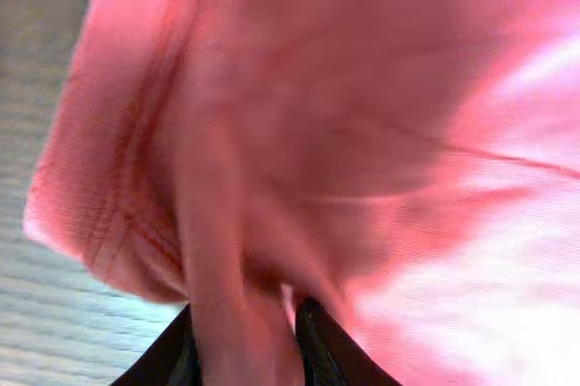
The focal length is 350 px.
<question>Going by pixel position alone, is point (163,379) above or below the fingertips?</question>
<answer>below</answer>
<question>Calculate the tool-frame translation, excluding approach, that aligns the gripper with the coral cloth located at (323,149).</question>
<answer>19 millimetres to the right; 42 millimetres up</answer>
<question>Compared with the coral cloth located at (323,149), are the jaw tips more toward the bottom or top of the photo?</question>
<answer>bottom</answer>
